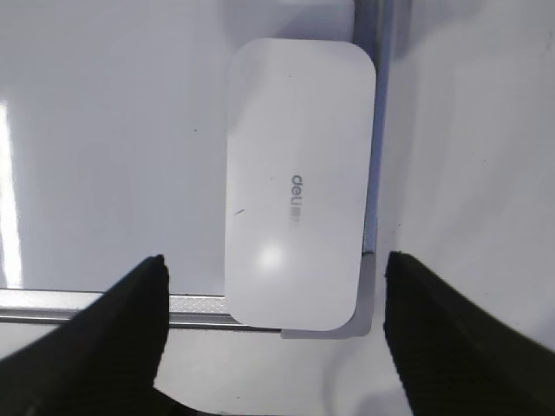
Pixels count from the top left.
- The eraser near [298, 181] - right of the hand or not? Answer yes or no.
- yes
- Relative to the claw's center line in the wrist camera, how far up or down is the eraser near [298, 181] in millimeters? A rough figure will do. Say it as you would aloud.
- three millimetres up
